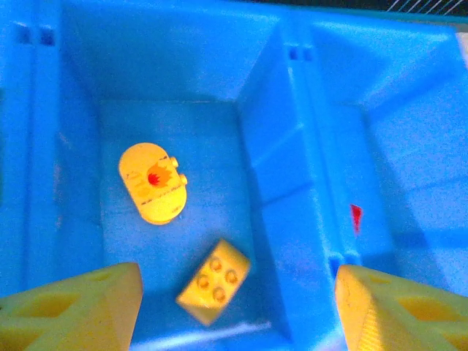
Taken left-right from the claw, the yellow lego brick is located 1.8cm left.
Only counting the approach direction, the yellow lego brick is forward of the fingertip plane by 8.9cm.
